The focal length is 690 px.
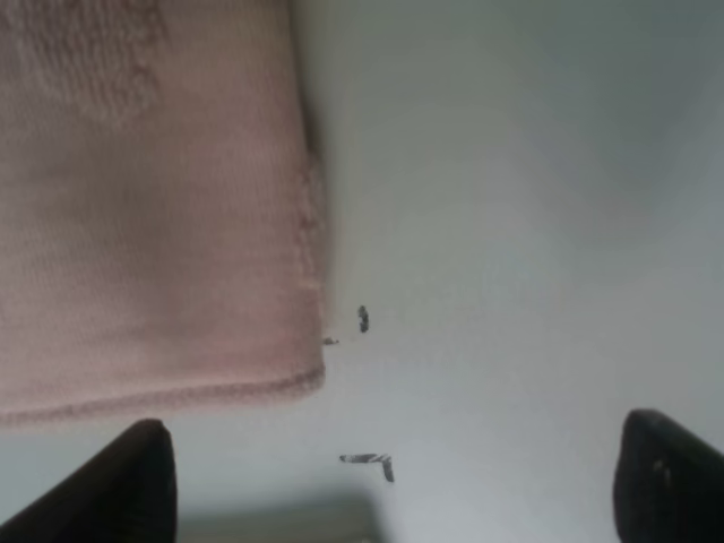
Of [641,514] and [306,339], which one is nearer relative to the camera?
[641,514]

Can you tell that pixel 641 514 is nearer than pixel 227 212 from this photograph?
Yes

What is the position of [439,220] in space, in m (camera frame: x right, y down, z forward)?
(0.017, -0.010, 0.148)

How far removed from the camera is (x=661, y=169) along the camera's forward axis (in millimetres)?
142

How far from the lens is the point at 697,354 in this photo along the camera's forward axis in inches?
6.13

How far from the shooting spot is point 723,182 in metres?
0.14

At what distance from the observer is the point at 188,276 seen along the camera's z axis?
146 millimetres

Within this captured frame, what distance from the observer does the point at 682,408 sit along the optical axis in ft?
0.53

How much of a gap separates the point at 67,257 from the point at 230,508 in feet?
0.25

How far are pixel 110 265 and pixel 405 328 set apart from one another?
6.6 centimetres

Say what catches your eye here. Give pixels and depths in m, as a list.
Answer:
- pink towel [147, 204]: 0.141 m

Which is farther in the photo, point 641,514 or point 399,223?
point 399,223

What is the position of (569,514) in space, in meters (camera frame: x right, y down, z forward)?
(0.052, 0.061, 0.172)

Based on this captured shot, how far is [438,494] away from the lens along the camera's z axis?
0.17m

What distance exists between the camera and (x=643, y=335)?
155 millimetres

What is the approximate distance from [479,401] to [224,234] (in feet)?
0.23

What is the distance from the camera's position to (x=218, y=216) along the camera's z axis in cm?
14.1

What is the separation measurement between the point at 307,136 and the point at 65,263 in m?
0.06
